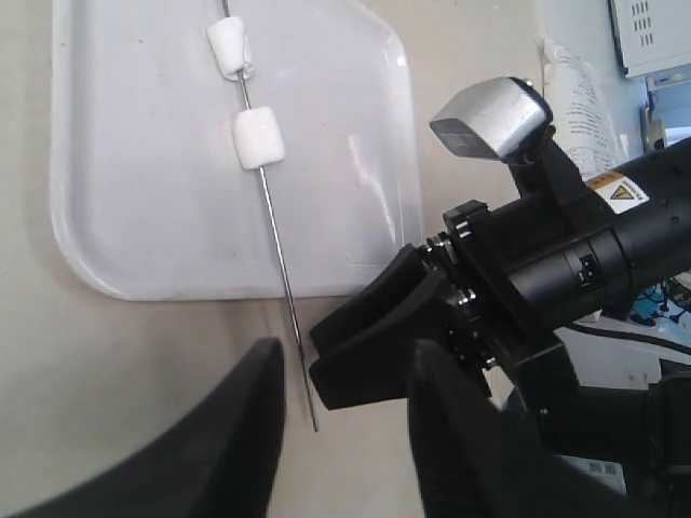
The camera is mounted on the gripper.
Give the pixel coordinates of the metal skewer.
<283, 271>
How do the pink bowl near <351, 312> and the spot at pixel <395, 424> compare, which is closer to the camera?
No pink bowl in view.
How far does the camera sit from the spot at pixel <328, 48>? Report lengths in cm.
33.4
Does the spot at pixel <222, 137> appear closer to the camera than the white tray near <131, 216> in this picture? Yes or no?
No.
